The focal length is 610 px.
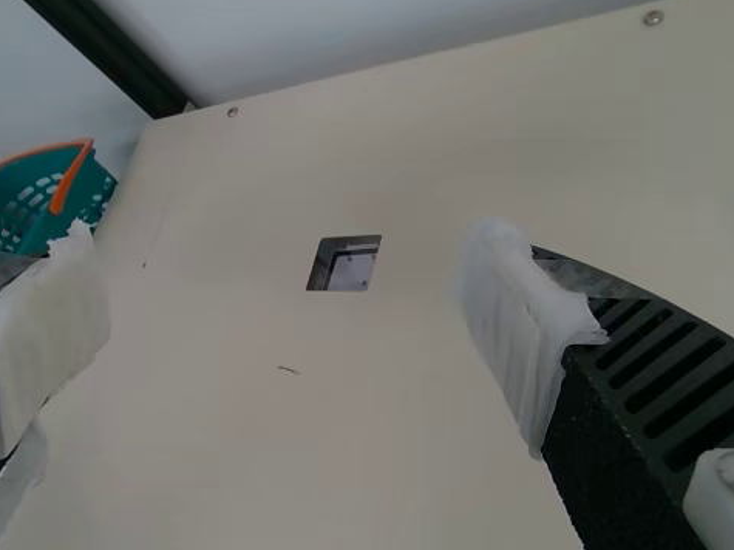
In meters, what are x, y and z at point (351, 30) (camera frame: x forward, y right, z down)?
(0.643, -0.017, -0.262)

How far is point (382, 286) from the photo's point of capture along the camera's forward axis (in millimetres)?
477

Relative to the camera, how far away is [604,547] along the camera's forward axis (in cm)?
8.0

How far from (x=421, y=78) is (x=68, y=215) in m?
0.451

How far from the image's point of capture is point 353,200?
1.766ft

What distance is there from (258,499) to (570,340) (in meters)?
0.403

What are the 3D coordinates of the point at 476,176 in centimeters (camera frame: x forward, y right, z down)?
(48.2, 8.5, -7.7)

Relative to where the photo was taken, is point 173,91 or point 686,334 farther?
point 173,91

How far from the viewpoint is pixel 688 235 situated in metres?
0.381

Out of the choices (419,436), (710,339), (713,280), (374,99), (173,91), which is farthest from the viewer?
(173,91)

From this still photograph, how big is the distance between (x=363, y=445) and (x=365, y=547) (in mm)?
65

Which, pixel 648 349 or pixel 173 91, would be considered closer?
pixel 648 349

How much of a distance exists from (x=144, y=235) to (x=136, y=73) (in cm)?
22.6

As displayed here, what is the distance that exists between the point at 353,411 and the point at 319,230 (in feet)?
0.575

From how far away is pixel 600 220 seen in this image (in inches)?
16.32

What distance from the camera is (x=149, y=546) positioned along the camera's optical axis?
1.537 feet

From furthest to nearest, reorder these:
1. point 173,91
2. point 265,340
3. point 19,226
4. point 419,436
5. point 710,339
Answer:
1. point 19,226
2. point 173,91
3. point 265,340
4. point 419,436
5. point 710,339

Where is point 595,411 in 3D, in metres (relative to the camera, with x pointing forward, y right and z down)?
(0.079, 0.029, 0.017)

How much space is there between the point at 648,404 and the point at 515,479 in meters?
0.309

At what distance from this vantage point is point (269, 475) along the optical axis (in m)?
0.446

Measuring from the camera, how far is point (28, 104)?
0.920 m

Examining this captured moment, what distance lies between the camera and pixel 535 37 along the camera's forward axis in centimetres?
52.1

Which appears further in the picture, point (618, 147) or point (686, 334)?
point (618, 147)
